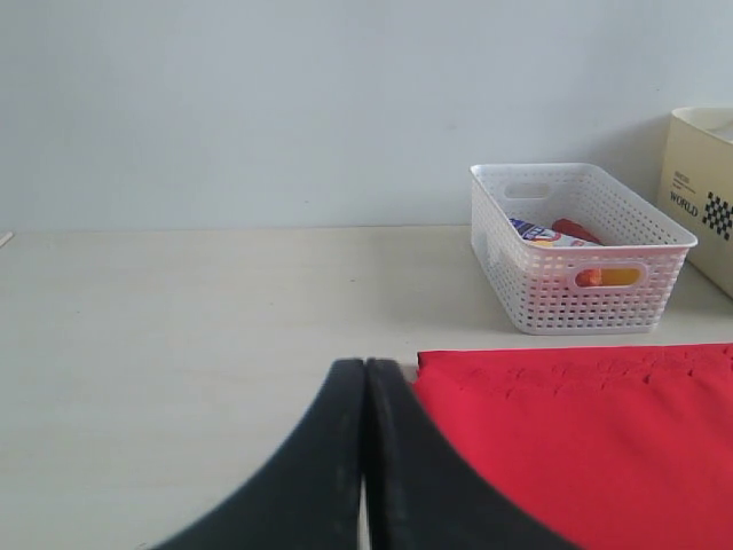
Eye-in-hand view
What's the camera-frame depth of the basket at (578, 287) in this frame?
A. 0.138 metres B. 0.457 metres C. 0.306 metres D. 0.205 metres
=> B
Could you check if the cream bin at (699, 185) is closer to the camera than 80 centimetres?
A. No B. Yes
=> B
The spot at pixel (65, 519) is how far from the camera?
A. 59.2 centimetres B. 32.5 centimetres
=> B
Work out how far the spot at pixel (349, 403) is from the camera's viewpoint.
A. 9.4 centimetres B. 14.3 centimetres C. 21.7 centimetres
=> A
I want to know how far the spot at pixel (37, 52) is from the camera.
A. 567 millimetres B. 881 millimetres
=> A
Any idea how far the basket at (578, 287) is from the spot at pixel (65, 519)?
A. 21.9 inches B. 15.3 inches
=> B
